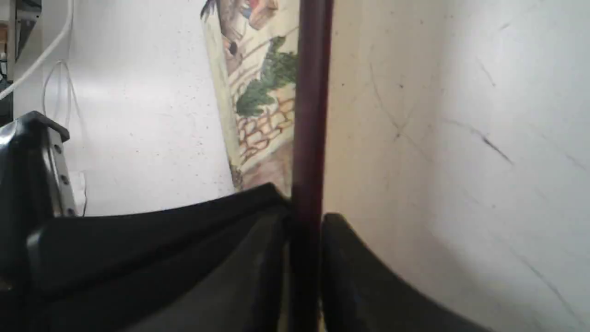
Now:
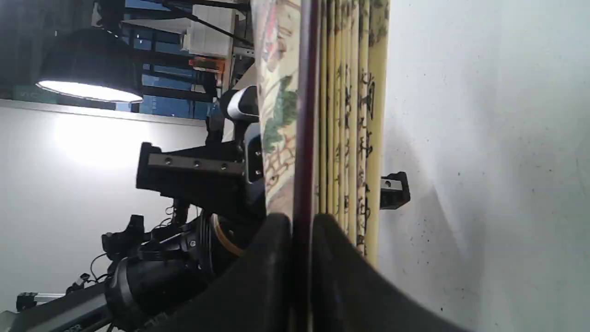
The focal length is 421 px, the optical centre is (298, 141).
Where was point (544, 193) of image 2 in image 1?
[337, 115]
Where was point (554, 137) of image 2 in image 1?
[344, 41]
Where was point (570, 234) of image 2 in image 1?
[369, 160]
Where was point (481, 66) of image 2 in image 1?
out of view
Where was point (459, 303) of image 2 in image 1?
hidden
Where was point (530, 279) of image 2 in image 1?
hidden
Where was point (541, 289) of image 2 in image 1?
hidden
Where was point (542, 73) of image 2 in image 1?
out of view
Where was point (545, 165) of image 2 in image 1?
[336, 80]
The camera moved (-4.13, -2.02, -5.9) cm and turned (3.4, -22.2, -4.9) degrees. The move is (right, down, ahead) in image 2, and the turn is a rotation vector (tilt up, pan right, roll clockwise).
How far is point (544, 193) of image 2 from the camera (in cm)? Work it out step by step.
Same point in image 1: (337, 115)
Lens distortion: small
With the camera's turn undone = (337, 115) rotated by (-3.4, 22.2, 4.9) degrees = (518, 150)
Disparity in y = 150 - 193 = -43 px
Pixels from centre = 150 - 141 = 9 px
Depth = (focal length * move down - pixels from centre * move ahead) / disparity = (421 * (-2.02) - 9 * (-5.9)) / (-43) = (-850.42 - (-53.1)) / (-43) = -797.32 / (-43) = 18.5 cm
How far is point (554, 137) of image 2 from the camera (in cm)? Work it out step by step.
Same point in image 1: (344, 41)
Lens distortion: small
With the camera's turn undone = (344, 41) rotated by (-3.4, 22.2, 4.9) degrees = (533, 68)
Disparity in y = 68 - 137 = -69 px
Pixels from centre = 68 - 141 = -73 px
Depth = (focal length * move down - pixels from centre * move ahead) / disparity = (421 * (-2.02) - (-73) * (-5.9)) / (-69) = (-850.42 - 430.7) / (-69) = -1281.12 / (-69) = 18.6 cm
